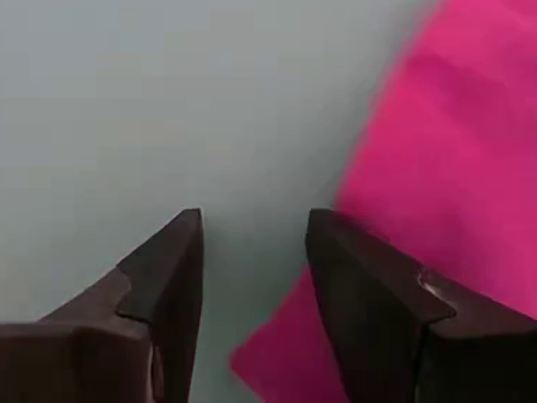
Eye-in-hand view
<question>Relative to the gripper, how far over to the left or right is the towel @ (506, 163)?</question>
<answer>2.5 inches right.</answer>
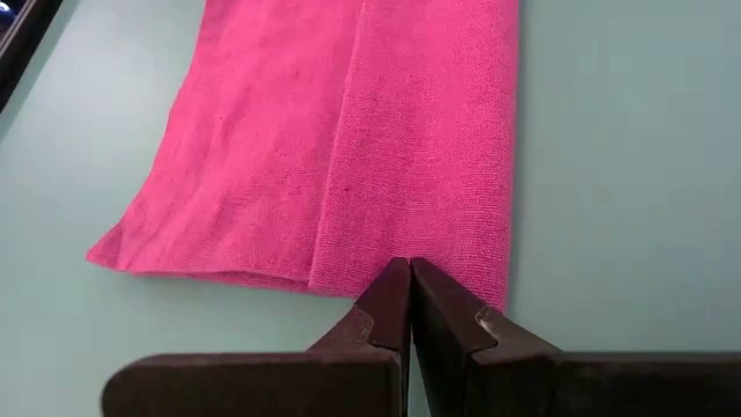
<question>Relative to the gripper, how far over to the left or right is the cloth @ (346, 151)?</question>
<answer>0.8 inches left.</answer>
